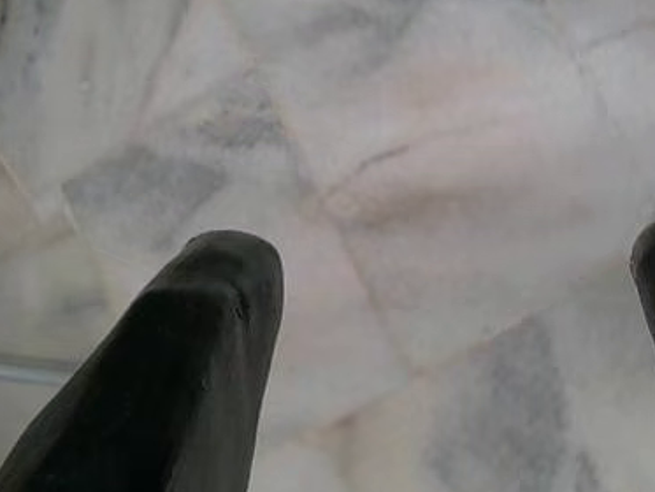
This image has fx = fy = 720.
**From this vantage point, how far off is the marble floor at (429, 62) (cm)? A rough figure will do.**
Looks like 67 centimetres.

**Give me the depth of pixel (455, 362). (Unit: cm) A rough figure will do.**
68 centimetres or so.

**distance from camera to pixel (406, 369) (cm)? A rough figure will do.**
I'd estimate 69 centimetres.

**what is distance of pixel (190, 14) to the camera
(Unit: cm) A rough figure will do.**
Somewhere near 74 centimetres.

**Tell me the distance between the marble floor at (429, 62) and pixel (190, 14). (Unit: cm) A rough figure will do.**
Looks like 25 centimetres.

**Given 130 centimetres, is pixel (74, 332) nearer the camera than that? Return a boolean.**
True

